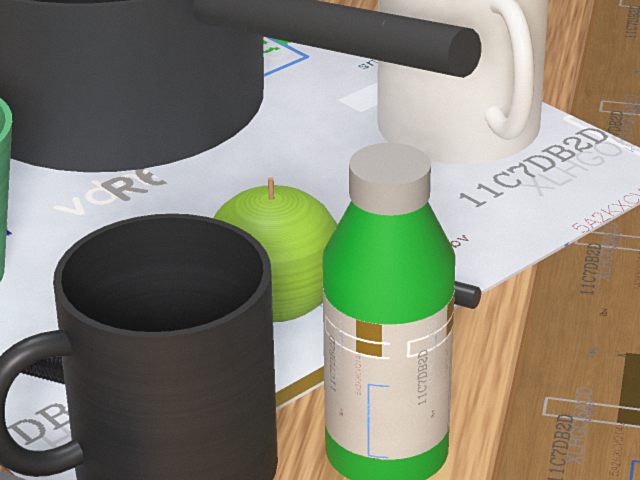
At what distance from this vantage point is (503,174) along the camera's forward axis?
2.919 feet

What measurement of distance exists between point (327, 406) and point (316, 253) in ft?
0.284

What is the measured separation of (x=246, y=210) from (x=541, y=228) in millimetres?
165

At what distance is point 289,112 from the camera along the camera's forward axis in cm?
94.6

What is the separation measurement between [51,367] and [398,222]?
0.184m

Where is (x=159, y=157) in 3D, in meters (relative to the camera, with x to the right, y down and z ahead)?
(-0.082, -0.042, 0.898)

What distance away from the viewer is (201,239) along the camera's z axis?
0.690 meters

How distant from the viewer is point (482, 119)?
0.885m

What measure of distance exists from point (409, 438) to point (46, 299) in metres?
0.207

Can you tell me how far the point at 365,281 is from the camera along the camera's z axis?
2.113 feet

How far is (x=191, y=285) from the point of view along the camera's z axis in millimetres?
704

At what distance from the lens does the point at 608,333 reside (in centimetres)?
233.4

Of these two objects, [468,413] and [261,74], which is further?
[261,74]

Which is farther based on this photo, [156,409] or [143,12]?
[143,12]

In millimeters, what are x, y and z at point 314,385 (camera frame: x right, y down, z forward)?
(-2, 62, 747)

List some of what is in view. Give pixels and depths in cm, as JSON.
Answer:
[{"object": "bottle", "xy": [388, 322], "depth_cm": 65.0}]

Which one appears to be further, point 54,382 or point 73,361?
point 54,382

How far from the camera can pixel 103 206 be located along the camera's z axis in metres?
0.869
